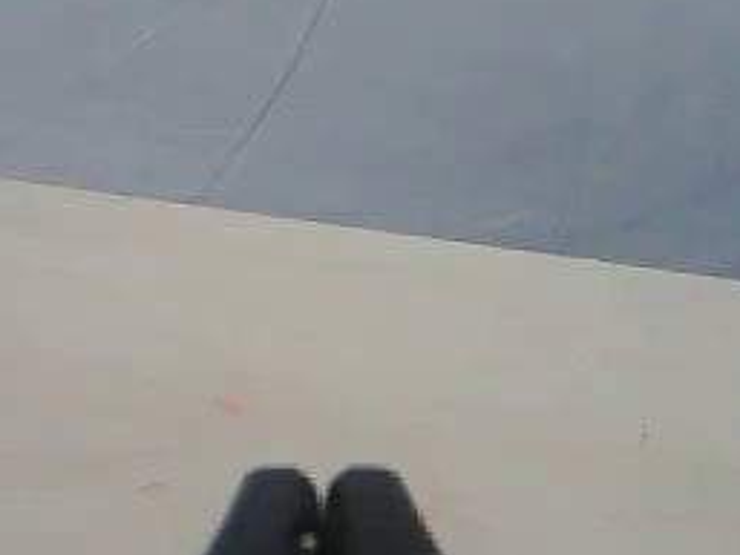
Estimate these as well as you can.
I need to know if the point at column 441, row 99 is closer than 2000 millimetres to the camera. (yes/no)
yes
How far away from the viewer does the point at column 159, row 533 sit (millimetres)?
~478 millimetres
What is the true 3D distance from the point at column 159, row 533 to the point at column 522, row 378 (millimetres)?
~195 millimetres
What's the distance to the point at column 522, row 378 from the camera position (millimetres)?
~612 millimetres
